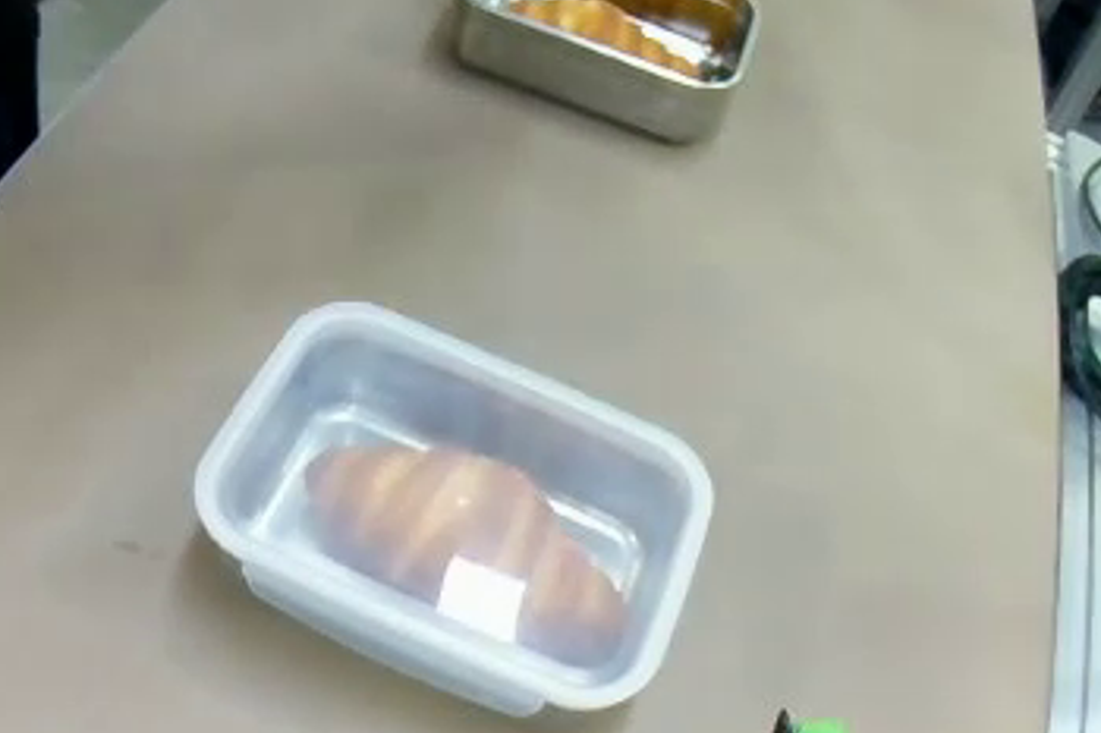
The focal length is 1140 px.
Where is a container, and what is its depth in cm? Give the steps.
Location: (360, 385)
Opposite edges: (227, 418), (677, 613)
Size in the image = sqrt((677 - 227)^2 + (613 - 418)^2) = 490 px
Real size: about 20.0 cm
Depth = focal length * real size / size in the image = 1140 * 20.0 / 490 = 46.5 cm
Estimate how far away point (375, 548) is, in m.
0.47
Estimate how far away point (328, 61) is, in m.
0.67
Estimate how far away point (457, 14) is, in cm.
65.6
